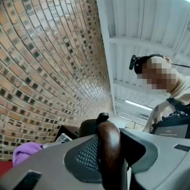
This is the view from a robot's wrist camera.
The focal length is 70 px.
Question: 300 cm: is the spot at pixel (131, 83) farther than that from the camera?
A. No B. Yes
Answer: A.

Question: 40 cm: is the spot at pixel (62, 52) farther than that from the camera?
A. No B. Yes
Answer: B.

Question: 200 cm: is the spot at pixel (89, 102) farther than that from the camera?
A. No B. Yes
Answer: A.

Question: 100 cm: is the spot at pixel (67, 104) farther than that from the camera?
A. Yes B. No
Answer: B.

